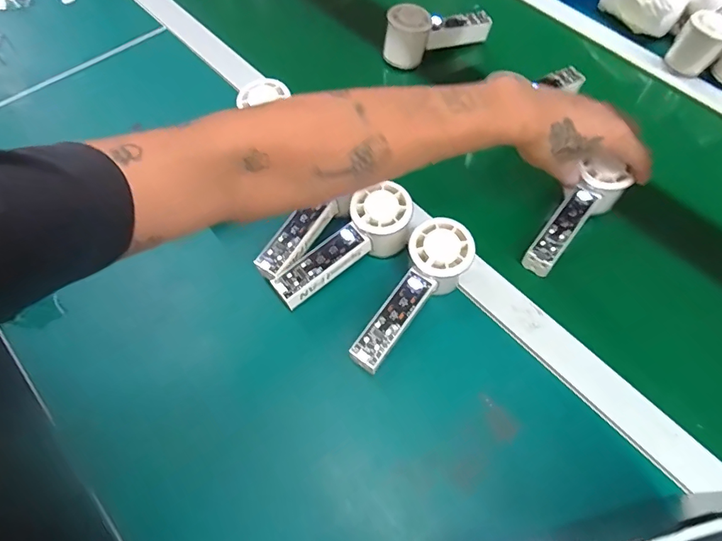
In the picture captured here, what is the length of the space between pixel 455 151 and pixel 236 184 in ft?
0.552

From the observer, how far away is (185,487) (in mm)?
452

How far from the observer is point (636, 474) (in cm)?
34.1

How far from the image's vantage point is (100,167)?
8.88 inches

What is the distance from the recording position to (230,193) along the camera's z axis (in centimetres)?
28.6

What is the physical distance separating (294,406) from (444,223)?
249 mm

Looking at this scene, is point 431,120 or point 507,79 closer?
point 431,120

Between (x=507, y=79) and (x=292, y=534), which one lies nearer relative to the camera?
(x=507, y=79)

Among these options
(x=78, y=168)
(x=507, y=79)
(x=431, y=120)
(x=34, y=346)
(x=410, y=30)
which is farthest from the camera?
(x=410, y=30)

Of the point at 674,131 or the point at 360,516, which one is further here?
the point at 674,131

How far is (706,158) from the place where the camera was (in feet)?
2.370

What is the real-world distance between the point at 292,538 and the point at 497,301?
0.992ft

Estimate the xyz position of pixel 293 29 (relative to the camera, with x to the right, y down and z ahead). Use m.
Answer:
(-0.125, -0.446, 0.839)

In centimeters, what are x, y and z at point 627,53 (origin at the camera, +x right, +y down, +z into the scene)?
(39.3, -32.1, 66.8)

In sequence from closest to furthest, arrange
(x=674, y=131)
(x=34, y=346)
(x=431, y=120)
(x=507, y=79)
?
(x=431, y=120)
(x=507, y=79)
(x=34, y=346)
(x=674, y=131)

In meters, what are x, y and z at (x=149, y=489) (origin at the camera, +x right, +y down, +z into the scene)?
(-0.207, 0.214, 0.445)

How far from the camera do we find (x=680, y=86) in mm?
642

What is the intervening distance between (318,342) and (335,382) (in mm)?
47

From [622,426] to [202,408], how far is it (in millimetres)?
389

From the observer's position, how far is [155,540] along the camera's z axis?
0.432 meters

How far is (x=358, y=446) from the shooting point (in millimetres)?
464

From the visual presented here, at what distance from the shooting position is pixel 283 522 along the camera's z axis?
445 millimetres

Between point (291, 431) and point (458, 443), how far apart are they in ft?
0.561
